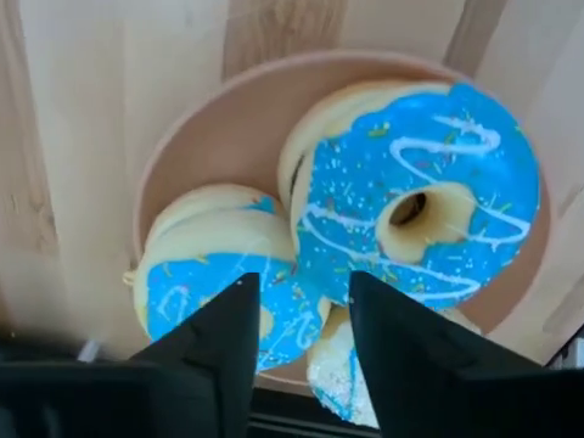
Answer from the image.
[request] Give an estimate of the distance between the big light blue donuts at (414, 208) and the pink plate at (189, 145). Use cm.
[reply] About 10.7 centimeters apart.
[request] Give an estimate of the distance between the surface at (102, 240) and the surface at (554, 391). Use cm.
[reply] About 23.2 centimeters apart.
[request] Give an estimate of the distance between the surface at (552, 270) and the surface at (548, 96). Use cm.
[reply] About 10.1 centimeters apart.
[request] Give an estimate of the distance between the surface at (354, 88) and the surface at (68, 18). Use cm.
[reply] About 12.1 centimeters apart.
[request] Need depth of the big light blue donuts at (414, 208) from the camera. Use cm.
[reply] Somewhere near 15.5 centimeters.
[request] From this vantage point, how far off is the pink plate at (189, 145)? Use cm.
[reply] The camera is 18.8 centimeters from the pink plate at (189, 145).
